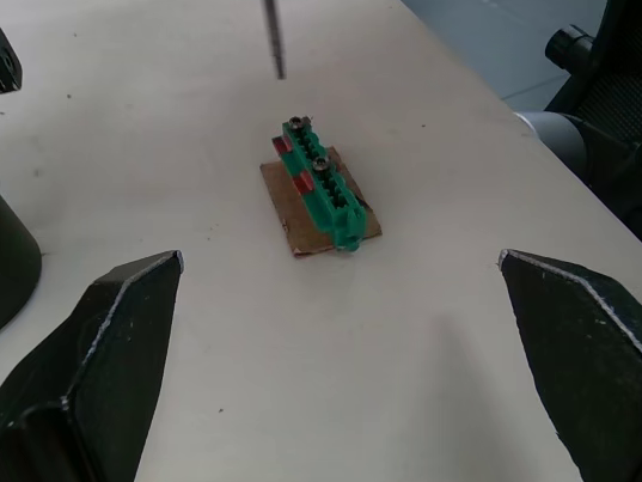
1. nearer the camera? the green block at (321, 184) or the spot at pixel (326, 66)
The green block at (321, 184).
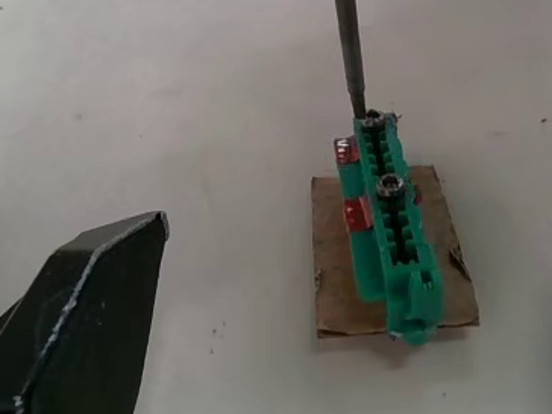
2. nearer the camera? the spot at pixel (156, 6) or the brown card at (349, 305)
The brown card at (349, 305).
